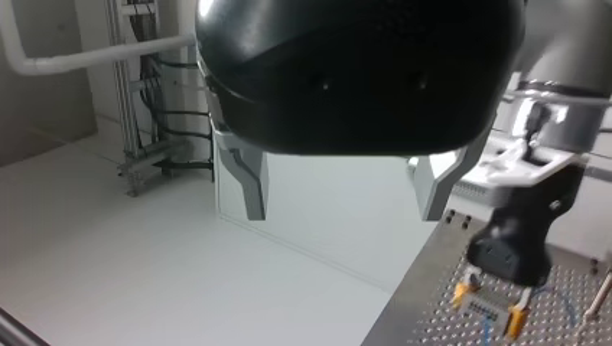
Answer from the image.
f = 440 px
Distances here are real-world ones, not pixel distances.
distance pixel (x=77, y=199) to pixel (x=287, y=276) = 106.8 centimetres.
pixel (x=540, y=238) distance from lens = 39.3 centimetres.
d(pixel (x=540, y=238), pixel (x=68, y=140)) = 262.3 centimetres.
